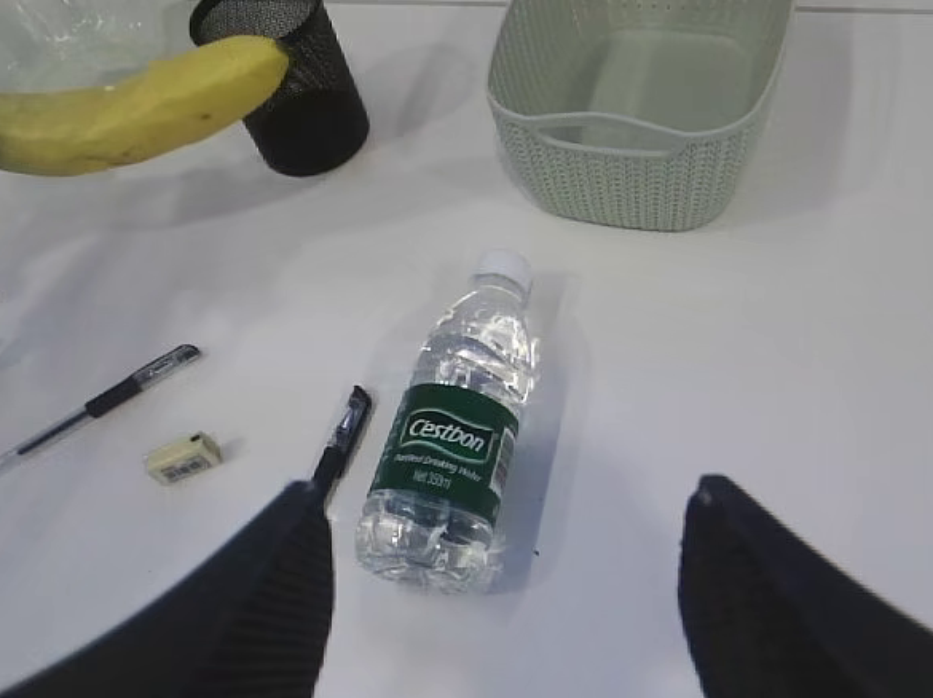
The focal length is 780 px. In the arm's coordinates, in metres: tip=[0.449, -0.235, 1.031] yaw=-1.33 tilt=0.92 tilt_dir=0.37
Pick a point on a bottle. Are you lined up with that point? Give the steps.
Bottle: pixel (453, 442)
Where the gripper would land if it went straight down: (588, 662)
Offset right in the image ≈ -0.052 m
Offset up in the image ≈ 0.087 m
Image right, in the arm's axes = (cos(yaw), sin(yaw)) = (cos(-1.33), sin(-1.33)) = (0.238, -0.971)
Image up, in the arm's axes = (-sin(yaw), cos(yaw)) = (0.971, 0.238)
Move = offset right × image right + offset up × image up = -0.052 × (0.238, -0.971) + 0.087 × (0.971, 0.238) = (0.072, 0.071) m
Goal = tip + move = (0.449, -0.235) + (0.072, 0.071) = (0.521, -0.164) m
Length of the move = √(0.072² + 0.071²) = 0.101 m
Lined up (within 0.02 m)? 0.101 ≥ 0.02, so no
